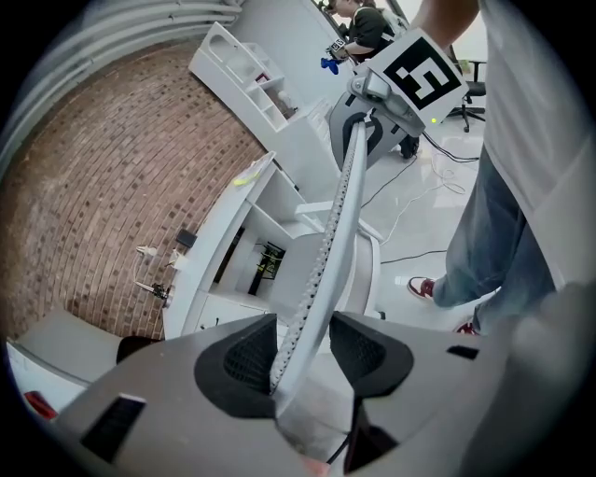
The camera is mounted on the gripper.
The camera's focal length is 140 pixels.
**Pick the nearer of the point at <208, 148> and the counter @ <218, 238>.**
The counter @ <218, 238> is closer.

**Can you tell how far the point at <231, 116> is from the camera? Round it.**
109 centimeters from the camera.

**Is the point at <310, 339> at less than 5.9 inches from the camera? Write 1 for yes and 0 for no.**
1

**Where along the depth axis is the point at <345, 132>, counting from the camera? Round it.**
Looks like 15 centimeters.

